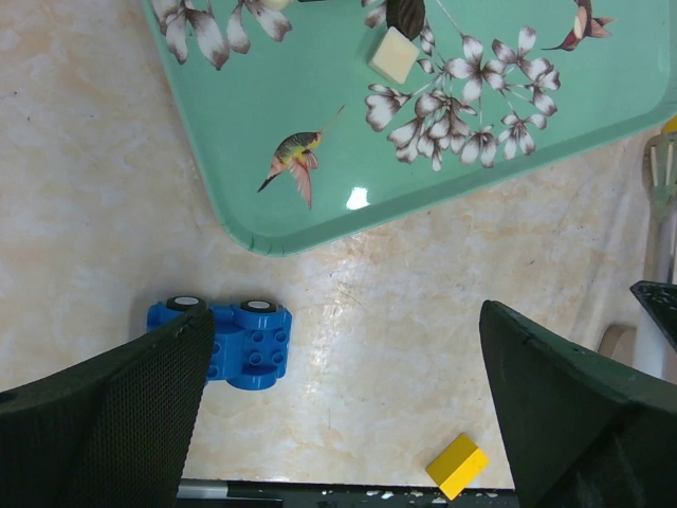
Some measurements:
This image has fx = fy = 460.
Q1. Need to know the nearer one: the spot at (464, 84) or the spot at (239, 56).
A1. The spot at (239, 56) is closer to the camera.

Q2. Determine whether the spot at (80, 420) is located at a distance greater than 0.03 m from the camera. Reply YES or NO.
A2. YES.

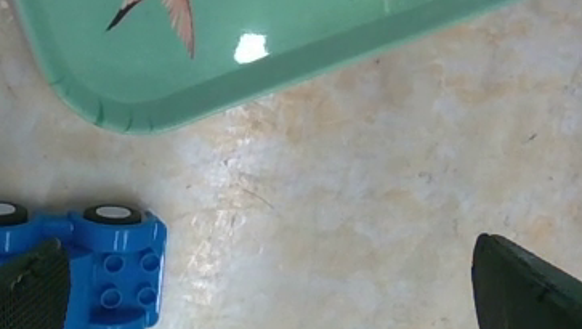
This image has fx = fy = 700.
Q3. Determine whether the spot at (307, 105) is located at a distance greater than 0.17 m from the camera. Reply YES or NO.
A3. YES.

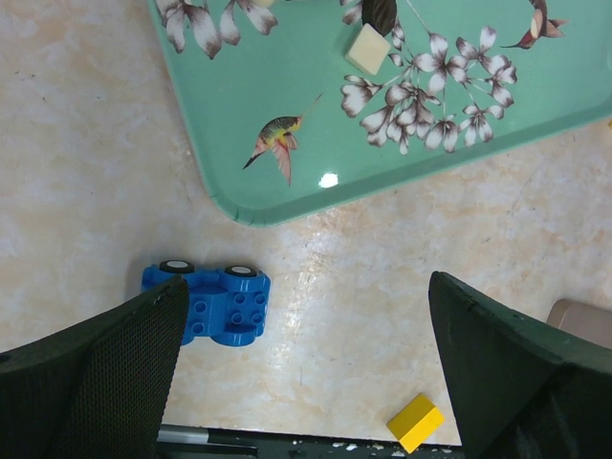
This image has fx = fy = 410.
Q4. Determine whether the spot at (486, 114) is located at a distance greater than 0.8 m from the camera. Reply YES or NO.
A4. NO.

